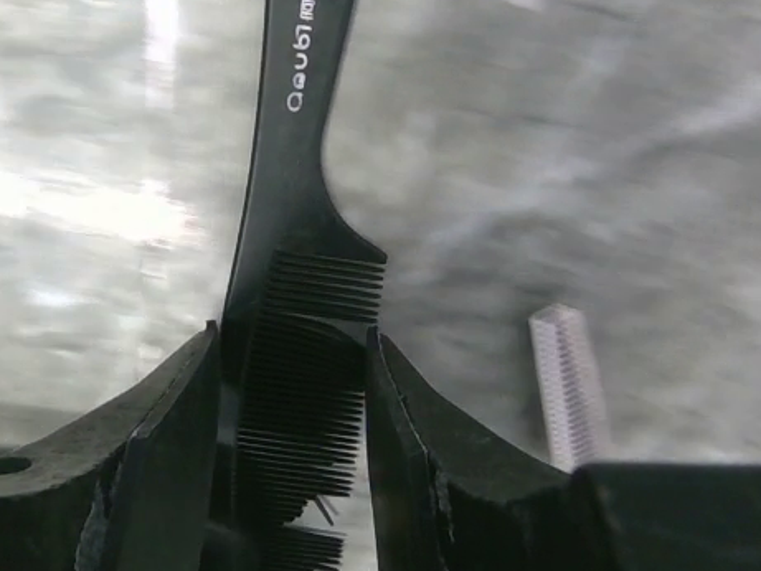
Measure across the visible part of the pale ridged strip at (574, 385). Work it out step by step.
Real span ≈ 1.4 cm
Edges: (540, 391), (600, 381)
Span in pixels = √((600 − 540)² + (391 − 381)²) = 61 px
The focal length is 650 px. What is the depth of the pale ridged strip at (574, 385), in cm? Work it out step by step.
Distance = focal length × real span / span in pixels = 650 × 1.4 / 61 = 14.9 cm
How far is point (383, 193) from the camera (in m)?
0.137
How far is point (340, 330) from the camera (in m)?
0.148
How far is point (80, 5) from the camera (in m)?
0.127
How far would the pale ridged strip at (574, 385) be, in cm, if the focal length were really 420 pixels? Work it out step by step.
Distance = focal length × real span / span in pixels = 420 × 1.4 / 61 = 9.6 cm
